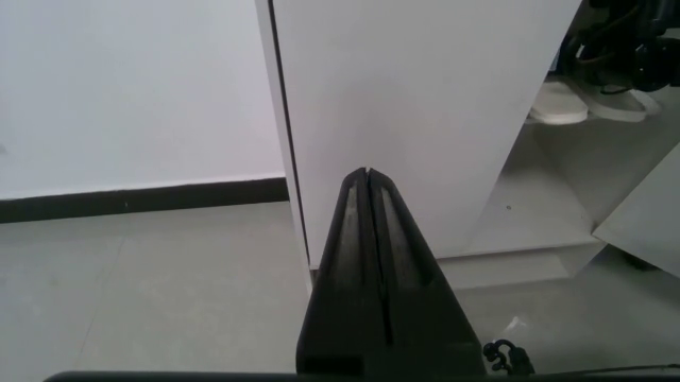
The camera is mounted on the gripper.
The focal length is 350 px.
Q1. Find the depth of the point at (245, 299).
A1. 55.0 centimeters.

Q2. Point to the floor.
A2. (139, 277)

